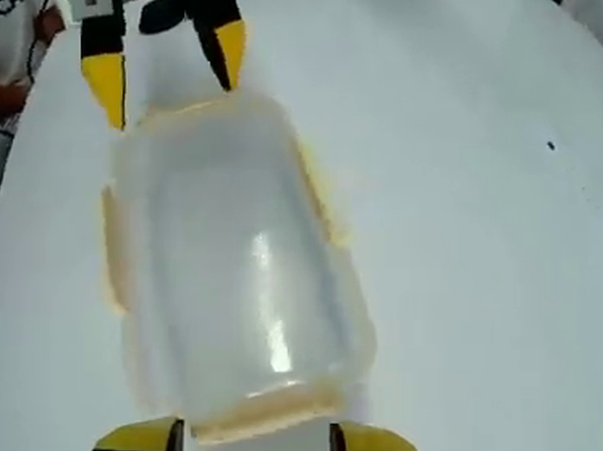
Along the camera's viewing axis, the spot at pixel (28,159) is 27.9 cm out.
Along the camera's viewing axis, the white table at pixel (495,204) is 24.9 cm out.
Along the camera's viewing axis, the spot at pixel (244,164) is 26.0 cm out.
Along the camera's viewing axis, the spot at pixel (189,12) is 17.3 cm out.
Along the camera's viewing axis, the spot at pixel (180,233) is 23.2 cm out.
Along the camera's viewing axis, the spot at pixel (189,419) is 17.1 cm out.
